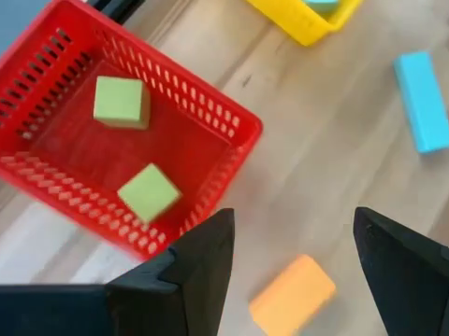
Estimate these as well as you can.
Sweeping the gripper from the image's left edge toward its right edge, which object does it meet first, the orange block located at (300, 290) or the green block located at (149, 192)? The green block.
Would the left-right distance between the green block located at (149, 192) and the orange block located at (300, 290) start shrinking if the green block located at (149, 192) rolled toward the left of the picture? No.
